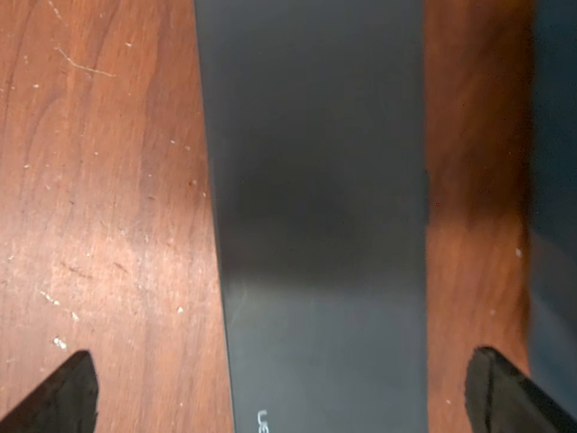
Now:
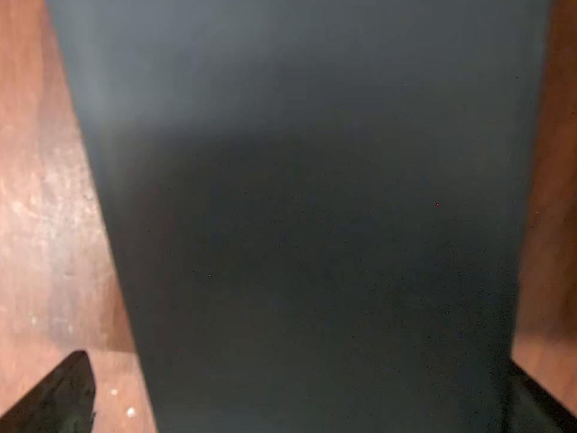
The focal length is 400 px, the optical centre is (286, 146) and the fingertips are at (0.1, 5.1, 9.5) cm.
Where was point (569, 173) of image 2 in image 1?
[459, 130]
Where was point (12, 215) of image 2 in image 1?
[120, 153]
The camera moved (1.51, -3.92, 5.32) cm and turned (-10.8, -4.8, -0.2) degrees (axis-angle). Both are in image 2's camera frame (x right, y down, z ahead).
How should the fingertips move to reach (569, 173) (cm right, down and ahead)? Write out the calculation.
Same point in image 1: (459, 130)
Lens distortion: small
With the camera's turn undone = (459, 130) rotated by (10.8, 4.8, 0.2) degrees = (506, 51)
Parallax in y = 51 − 173 = -122 px
Pixels from centre = 51 − 146 = -95 px
Depth = (focal length × move down − pixels from centre × move ahead) ÷ parallax = (400 × (-3.92) − (-95) × 5.32) ÷ (-122) = (-1568 − (-505.4)) ÷ (-122) = -1062.6 ÷ (-122) = 8.7 cm
Right of the camera = (x − centre x) × depth ÷ focal length = (569 − 286) × 8.7 ÷ 400 = 6.2 cm
Down from the camera = (y − centre y) × depth ÷ focal length = (173 − 146) × 8.7 ÷ 400 = 0.6 cm
From the fingertips = (right, down, depth) − fingertips = (6.2, 0.6, 8.7) − (0.1, 5.1, 9.5) = (6.1, -4.5, -0.8) cm
Would the fingertips close on that exact spot? no
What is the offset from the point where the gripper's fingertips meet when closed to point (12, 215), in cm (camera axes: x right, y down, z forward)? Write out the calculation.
Same point in image 1: (120, 153)
Lens distortion: small
With the camera's turn undone = (120, 153) rotated by (10.8, 4.8, 0.2) degrees = (156, 77)
Parallax in x = 156 − 12 = 144 px
Pixels from centre = 156 − 286 = -130 px
Depth = (focal length × move right − pixels from centre × move ahead) ÷ parallax = (400 × 1.51 − (-130) × 5.32) ÷ 144 = (604 − (-691.6)) ÷ 144 = 1295.6 ÷ 144 = 9.0 cm
Right of the camera = (x − centre x) × depth ÷ focal length = (12 − 286) × 9.0 ÷ 400 = -6.2 cm
Down from the camera = (y − centre y) × depth ÷ focal length = (215 − 146) × 9.0 ÷ 400 = 1.6 cm
From the fingertips = (right, down, depth) − fingertips = (-6.2, 1.6, 9.0) − (0.1, 5.1, 9.5) = (-6.3, -3.5, -0.5) cm
Would the fingertips close on that exact spot? no
